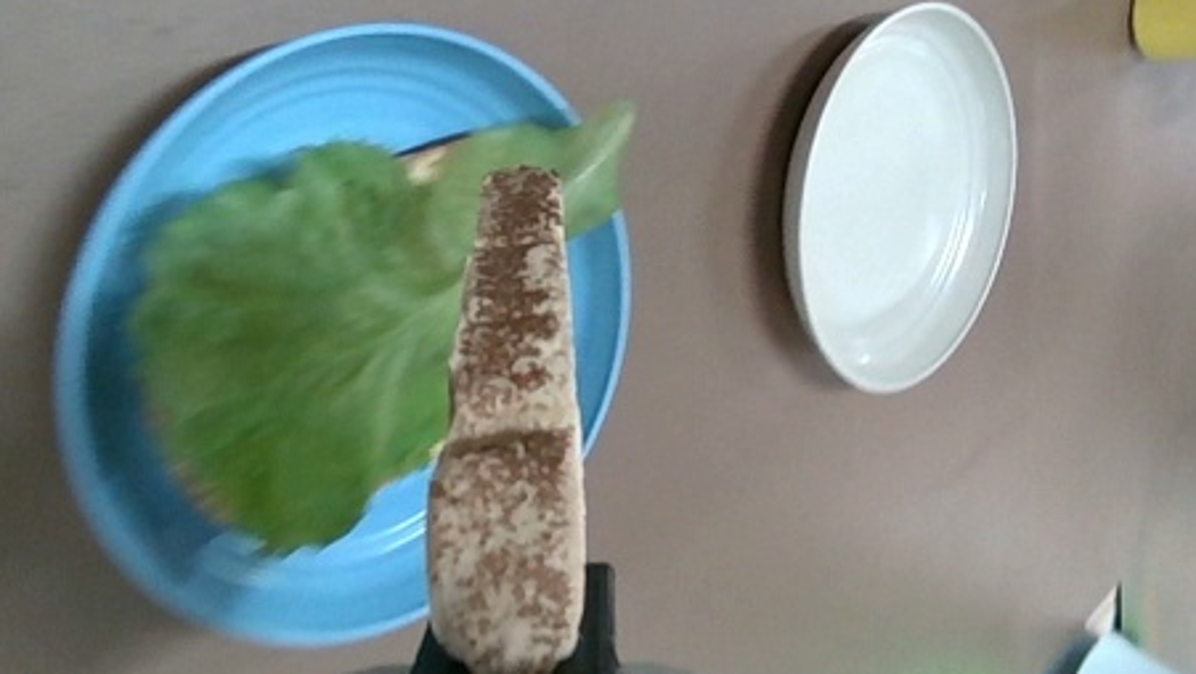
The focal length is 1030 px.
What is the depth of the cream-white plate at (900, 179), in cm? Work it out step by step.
True size ≈ 19.8 cm
Edge pixels: (900, 11), (900, 388)
Apparent size = 388 - 11 = 377 px
Distance from the camera = focal length × true size / apparent size = 1030 × 19.8 / 377 = 54.1 cm
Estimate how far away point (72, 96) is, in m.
0.283
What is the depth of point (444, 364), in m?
0.328
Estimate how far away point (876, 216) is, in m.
0.544
